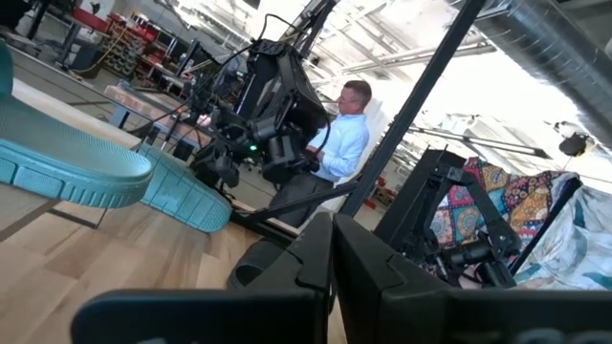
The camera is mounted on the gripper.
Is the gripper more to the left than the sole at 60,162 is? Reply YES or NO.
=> NO
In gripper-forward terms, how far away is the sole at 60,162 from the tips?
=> About 8.6 cm, forward only.
